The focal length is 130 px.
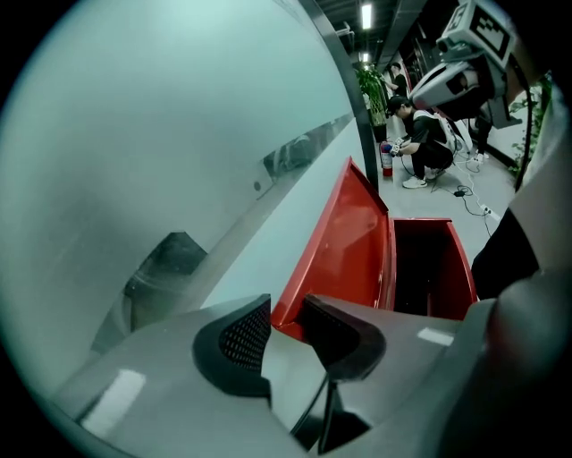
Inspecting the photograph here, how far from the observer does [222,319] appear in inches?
2.17

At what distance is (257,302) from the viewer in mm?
81

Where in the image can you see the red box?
[433,260]

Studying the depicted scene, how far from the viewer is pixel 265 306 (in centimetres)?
8.5

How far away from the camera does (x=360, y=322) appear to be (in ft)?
0.17
